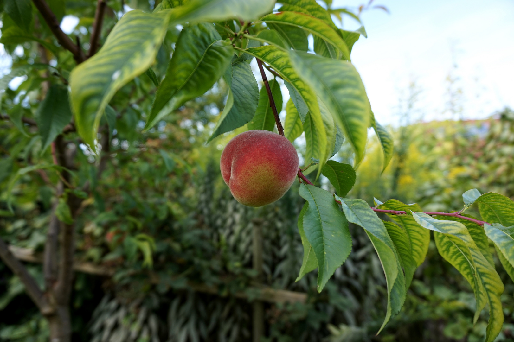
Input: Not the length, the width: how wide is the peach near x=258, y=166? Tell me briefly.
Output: 2.8 inches wide.
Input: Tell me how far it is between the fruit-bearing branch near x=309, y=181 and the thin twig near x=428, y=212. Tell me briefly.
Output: Looks like 4.6 inches.
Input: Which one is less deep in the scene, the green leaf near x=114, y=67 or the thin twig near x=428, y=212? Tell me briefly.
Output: the green leaf
